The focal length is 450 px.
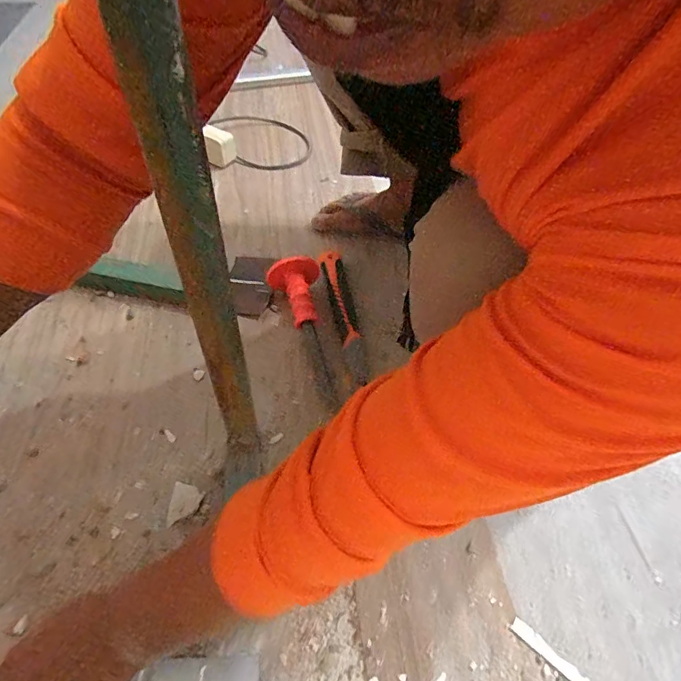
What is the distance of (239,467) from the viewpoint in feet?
1.691

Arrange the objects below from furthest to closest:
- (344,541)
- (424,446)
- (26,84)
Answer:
(26,84), (344,541), (424,446)

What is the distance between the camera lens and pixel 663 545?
0.479m

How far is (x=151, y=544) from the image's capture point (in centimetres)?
46.0

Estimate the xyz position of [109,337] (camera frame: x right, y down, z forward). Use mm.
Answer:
(-322, -5, 626)

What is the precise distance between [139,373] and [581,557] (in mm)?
563

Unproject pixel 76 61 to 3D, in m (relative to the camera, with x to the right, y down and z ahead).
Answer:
(-0.179, -0.189, 0.304)

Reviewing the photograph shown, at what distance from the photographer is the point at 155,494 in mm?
495

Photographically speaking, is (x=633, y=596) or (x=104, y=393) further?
(x=104, y=393)

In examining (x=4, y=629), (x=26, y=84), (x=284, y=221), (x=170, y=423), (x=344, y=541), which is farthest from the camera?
(x=284, y=221)

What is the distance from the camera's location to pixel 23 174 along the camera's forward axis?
0.325 meters

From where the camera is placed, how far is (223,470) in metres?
0.510

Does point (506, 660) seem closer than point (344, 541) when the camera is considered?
No

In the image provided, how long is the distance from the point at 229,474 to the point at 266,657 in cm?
17.9

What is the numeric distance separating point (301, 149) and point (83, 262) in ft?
2.190

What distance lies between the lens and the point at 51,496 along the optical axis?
49.2 cm

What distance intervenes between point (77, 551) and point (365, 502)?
372 mm

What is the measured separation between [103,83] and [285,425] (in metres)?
0.391

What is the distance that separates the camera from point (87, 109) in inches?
12.84

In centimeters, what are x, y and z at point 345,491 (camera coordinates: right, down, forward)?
(0.3, 8.3, 24.9)

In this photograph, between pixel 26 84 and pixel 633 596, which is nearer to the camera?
pixel 26 84

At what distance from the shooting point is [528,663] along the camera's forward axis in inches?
16.22

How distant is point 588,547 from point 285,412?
1.213ft
